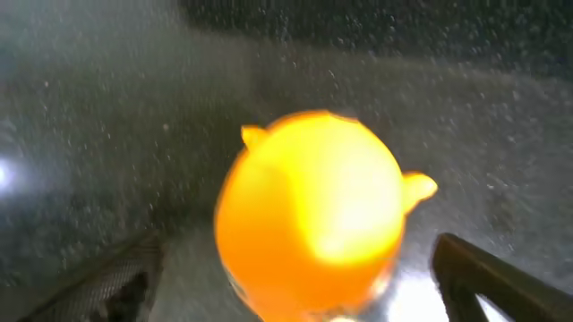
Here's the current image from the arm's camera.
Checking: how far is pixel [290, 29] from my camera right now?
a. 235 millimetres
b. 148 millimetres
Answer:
a.
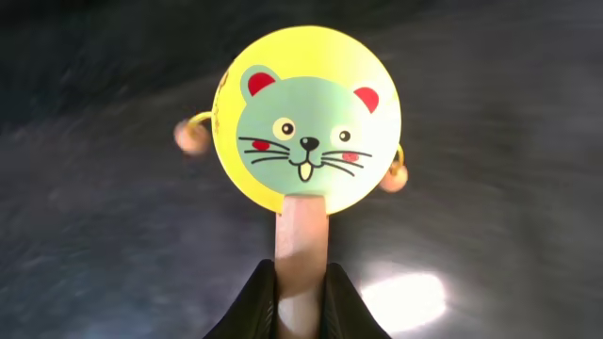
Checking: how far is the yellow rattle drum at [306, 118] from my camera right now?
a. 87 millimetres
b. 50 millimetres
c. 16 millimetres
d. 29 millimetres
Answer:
a.
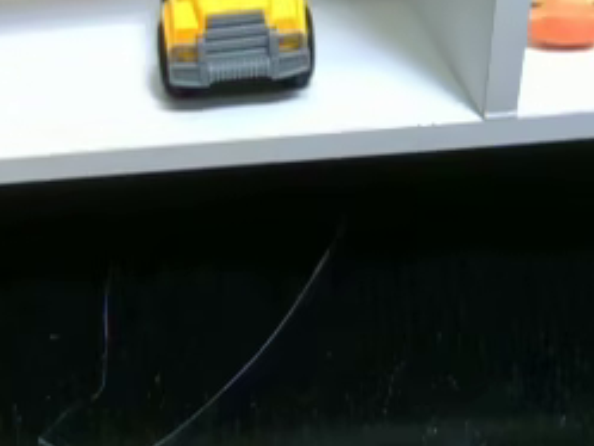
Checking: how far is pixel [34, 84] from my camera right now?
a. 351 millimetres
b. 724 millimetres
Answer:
a.
